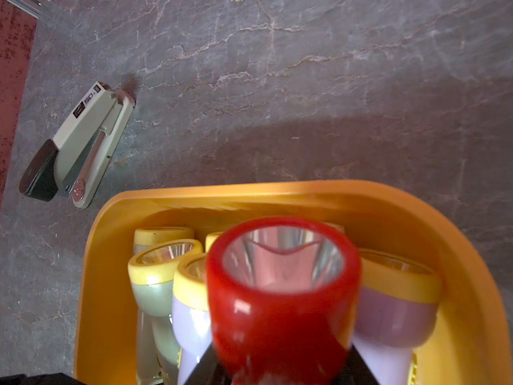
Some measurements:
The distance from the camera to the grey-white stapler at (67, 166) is 10.6 inches.
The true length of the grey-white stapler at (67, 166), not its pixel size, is 5.5 inches.
